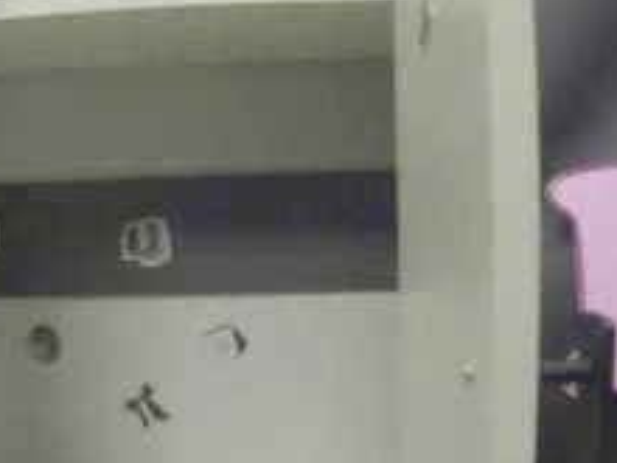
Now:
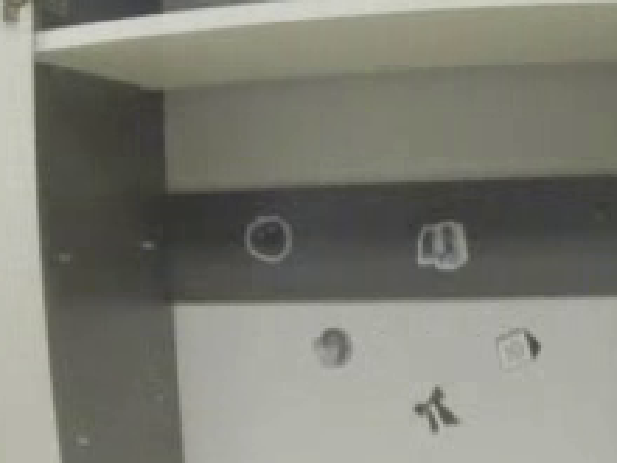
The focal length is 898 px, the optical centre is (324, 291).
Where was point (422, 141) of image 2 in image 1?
[124, 139]
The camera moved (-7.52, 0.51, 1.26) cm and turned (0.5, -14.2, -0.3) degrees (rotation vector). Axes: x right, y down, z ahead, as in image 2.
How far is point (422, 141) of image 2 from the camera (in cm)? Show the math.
Match in image 1: (124, 139)
Lens distortion: too large to triangulate
Depth by eye ≈ 87.0 cm
